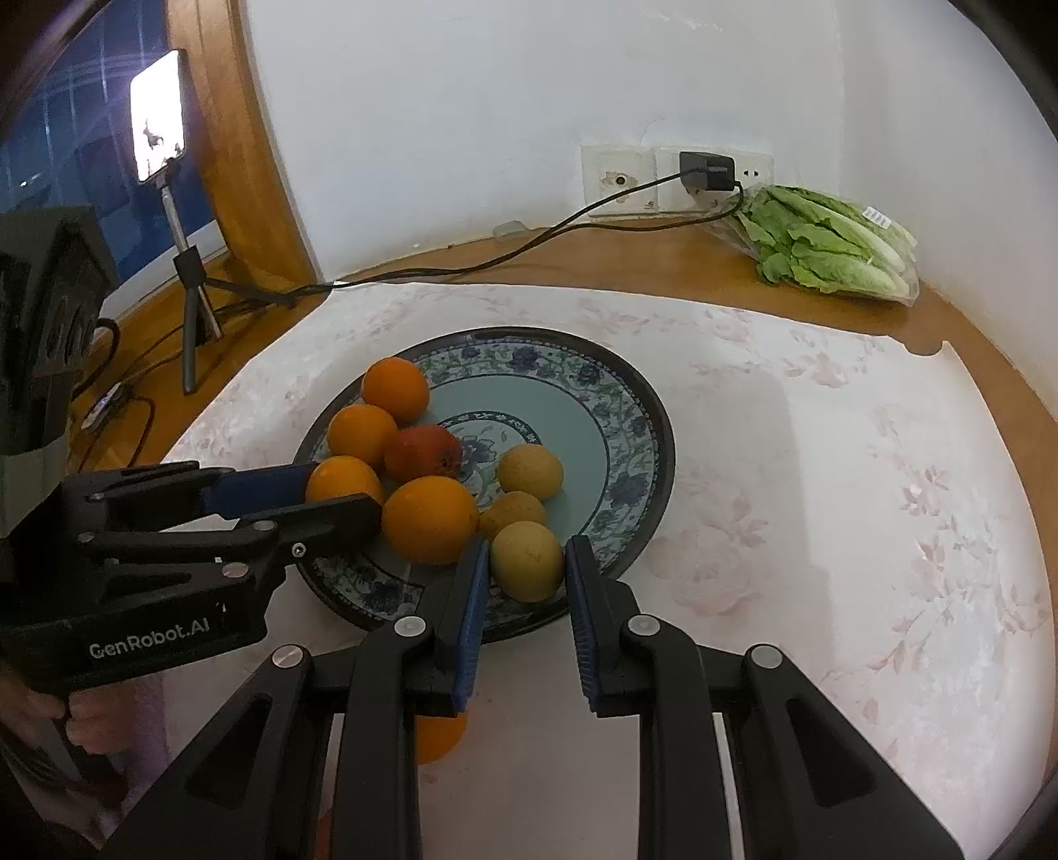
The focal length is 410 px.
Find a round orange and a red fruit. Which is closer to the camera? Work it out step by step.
Round orange: pixel (395, 386), depth ≈ 18.4 cm
Red fruit: pixel (424, 449), depth ≈ 15.8 cm
Comparison: 15.8 < 18.4
Closer to the camera: red fruit
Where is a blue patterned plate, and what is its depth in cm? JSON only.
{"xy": [504, 389], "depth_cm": 21.5}
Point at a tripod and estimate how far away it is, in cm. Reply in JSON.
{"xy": [200, 321], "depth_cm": 33.2}
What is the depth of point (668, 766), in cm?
4.3
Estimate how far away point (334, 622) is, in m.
0.140
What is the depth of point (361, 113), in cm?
29.4
